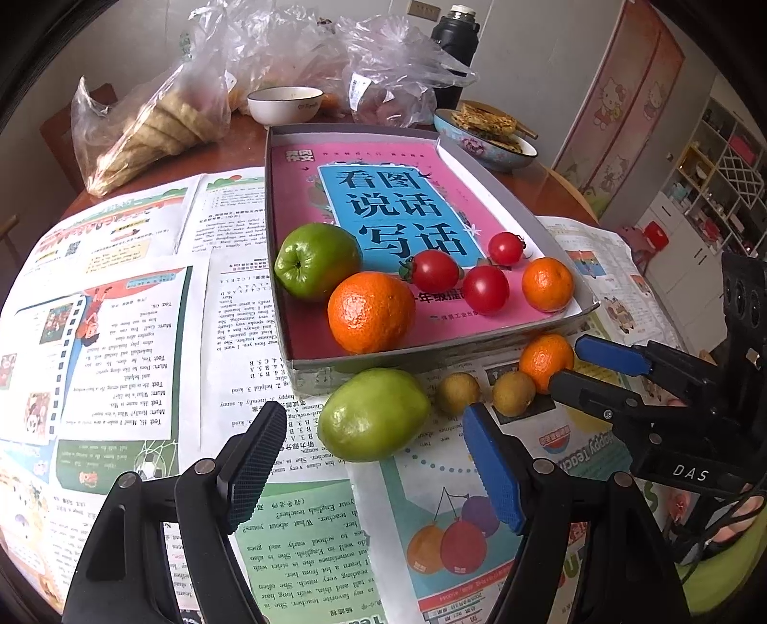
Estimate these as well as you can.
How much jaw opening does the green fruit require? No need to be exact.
2 inches.

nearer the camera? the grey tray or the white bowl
The grey tray.

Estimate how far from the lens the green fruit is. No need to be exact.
4 inches.

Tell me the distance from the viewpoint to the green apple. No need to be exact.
5 inches.

